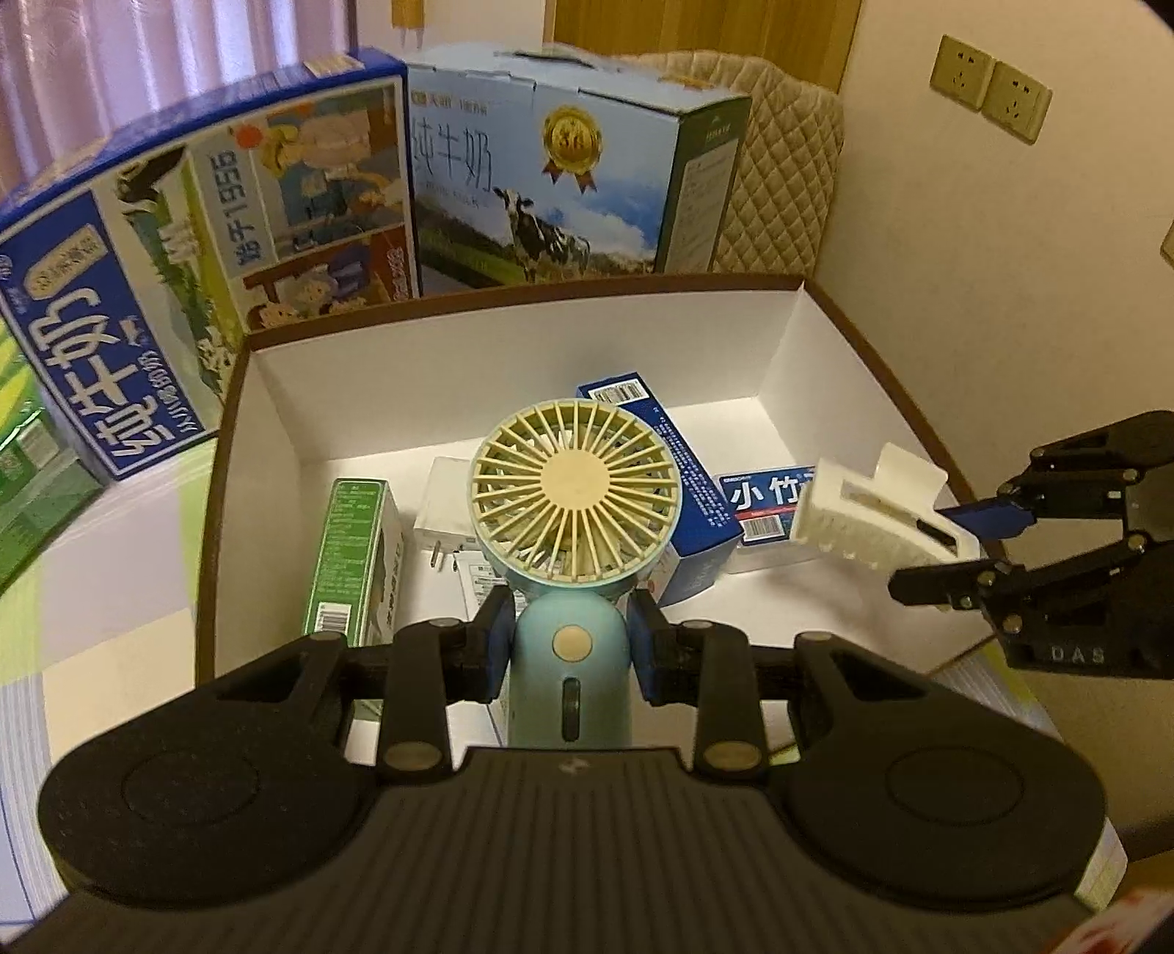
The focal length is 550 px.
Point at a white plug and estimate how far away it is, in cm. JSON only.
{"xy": [442, 521], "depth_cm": 29.5}
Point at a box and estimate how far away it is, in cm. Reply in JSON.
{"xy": [254, 203], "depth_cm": 24.6}
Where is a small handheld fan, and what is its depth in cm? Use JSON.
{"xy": [572, 485], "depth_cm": 15.1}
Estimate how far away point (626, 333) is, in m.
0.322
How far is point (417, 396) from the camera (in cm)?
31.6
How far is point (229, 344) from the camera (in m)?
0.303
